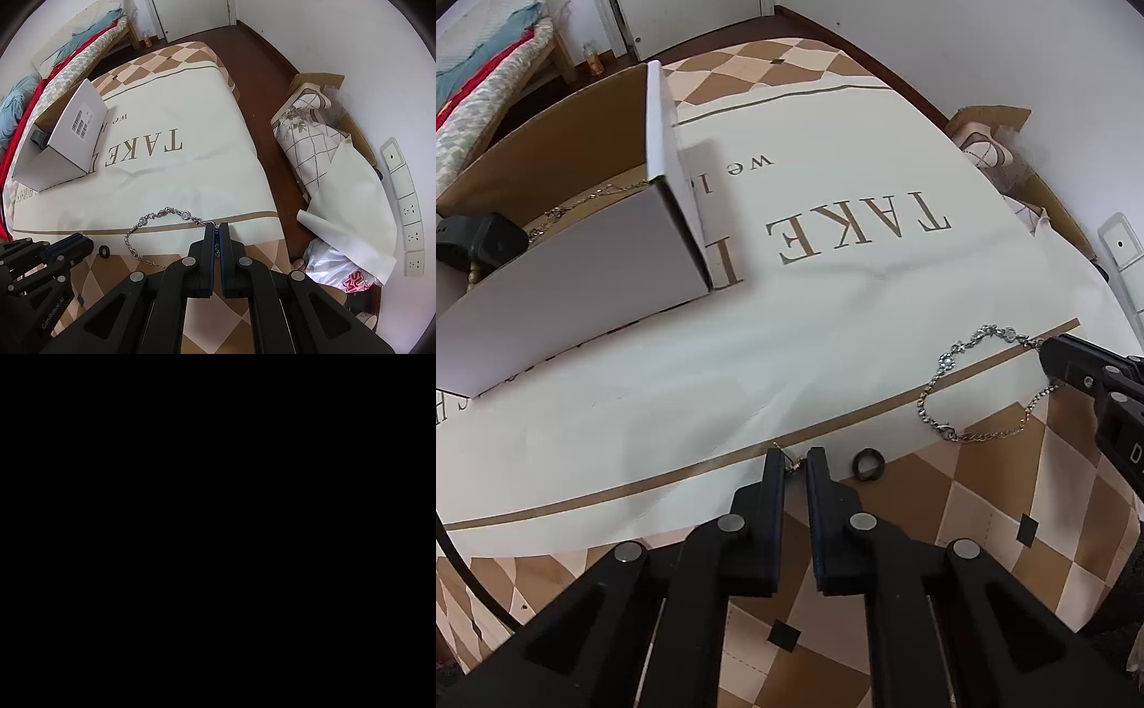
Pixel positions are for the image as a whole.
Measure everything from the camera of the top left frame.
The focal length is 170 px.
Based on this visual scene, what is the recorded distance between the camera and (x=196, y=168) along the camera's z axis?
0.491ft

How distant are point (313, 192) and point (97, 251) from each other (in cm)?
47.3

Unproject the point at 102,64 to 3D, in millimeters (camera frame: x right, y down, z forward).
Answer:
(-1468, -1561, 1353)

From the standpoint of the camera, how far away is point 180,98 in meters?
0.188

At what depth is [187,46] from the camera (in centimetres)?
25.7

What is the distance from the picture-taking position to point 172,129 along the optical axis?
0.556 ft

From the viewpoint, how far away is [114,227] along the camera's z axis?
13.8 cm

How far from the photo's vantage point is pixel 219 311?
0.342 feet

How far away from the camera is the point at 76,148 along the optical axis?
142 millimetres

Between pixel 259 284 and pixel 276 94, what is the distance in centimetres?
94.8

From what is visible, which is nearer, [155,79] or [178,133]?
[178,133]

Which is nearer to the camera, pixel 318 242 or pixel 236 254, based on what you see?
pixel 236 254

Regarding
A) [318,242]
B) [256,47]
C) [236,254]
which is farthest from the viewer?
[256,47]

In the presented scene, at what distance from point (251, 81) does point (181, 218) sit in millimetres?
974

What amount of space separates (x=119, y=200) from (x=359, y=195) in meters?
0.529

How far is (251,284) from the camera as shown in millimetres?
66

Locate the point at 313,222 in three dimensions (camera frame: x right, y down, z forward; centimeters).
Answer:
(25.6, 10.0, 38.5)
